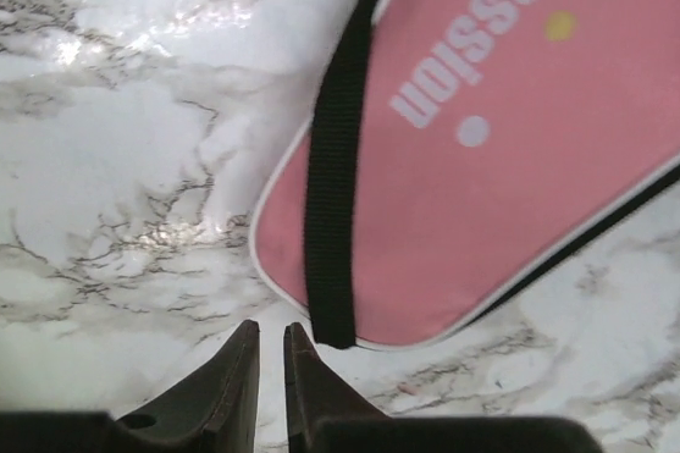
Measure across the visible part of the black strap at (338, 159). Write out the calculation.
Physical size: about 12.2 cm
Edges: (324, 343), (350, 17)
Apparent size = sqrt((350 - 324)^2 + (343 - 17)^2) = 327 px
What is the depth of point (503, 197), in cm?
16.9
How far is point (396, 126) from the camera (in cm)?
16.2
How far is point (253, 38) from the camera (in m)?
0.18
